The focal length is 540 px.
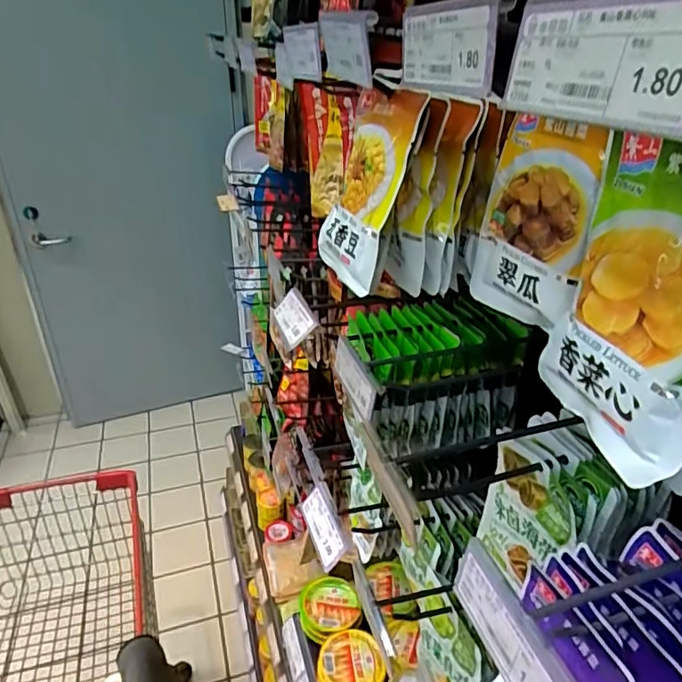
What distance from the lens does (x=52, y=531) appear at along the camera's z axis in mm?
1219

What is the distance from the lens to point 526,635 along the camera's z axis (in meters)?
0.29

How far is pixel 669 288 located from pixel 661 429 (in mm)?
62

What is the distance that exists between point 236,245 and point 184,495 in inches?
39.51

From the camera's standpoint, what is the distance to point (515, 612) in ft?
0.97

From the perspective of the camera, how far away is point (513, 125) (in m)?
0.39

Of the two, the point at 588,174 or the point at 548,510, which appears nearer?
the point at 588,174

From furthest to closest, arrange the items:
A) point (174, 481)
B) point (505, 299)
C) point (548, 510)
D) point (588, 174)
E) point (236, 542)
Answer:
point (174, 481) → point (236, 542) → point (548, 510) → point (505, 299) → point (588, 174)

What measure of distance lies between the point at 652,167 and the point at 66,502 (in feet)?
4.23

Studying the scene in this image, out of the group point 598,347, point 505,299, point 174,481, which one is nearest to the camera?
point 598,347

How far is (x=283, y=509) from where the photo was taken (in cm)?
148.7

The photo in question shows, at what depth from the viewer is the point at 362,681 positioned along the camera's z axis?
0.75 metres

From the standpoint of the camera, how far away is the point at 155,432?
241.5 cm

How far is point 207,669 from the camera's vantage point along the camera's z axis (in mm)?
1584

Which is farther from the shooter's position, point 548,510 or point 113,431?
point 113,431

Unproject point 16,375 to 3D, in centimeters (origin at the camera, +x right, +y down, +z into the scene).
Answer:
(-142.6, 15.1, 238.5)

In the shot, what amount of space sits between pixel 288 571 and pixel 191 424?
125.4 centimetres

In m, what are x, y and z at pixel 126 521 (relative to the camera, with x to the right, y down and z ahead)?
(-0.501, 0.422, 1.270)

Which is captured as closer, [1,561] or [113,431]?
[1,561]

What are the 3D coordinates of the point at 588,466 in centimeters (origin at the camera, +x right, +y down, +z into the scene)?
(20.7, 10.5, 45.4)

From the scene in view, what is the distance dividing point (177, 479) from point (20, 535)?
3.363ft

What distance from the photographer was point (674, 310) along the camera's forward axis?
0.23 m

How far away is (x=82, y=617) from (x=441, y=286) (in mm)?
1283
